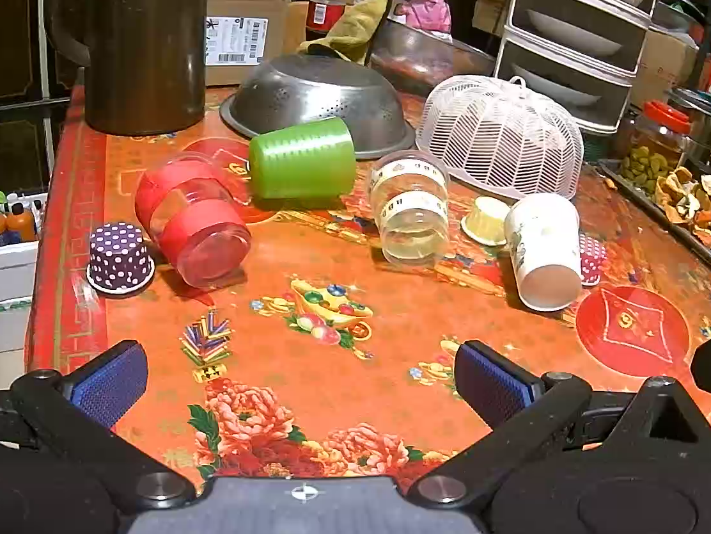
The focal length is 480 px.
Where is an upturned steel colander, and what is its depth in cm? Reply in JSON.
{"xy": [320, 102], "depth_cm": 53.3}
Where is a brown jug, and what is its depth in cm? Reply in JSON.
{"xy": [137, 22], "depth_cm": 46.1}
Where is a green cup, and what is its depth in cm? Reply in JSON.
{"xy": [302, 168], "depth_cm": 39.9}
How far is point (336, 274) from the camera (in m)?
0.358
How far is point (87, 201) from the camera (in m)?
0.397
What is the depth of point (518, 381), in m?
0.101
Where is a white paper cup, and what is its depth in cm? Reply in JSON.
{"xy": [543, 251], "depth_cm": 32.6}
